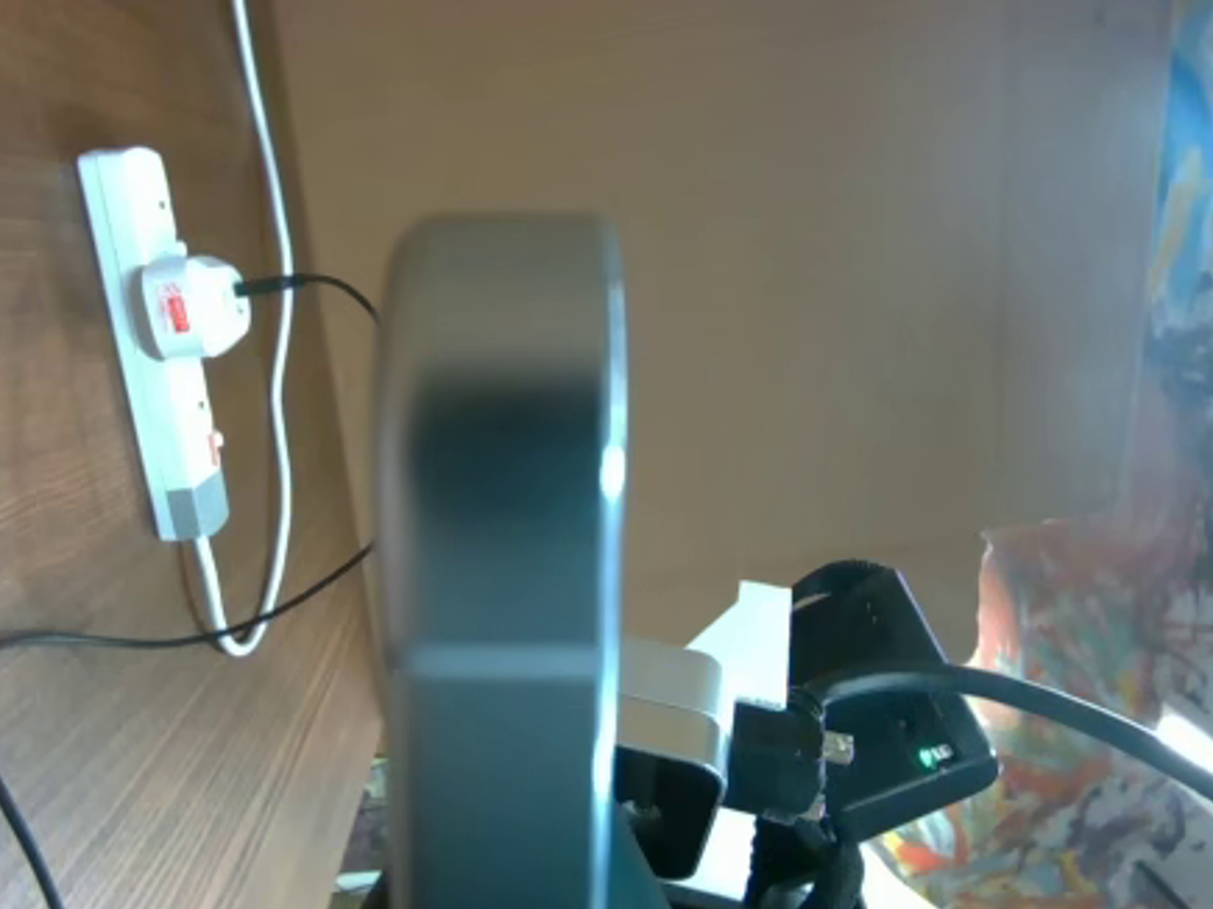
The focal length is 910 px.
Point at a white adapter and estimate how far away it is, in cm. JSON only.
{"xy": [177, 308], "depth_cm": 43.5}
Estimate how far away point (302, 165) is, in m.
0.801
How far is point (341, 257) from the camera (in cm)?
82.9
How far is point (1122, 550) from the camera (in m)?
2.514
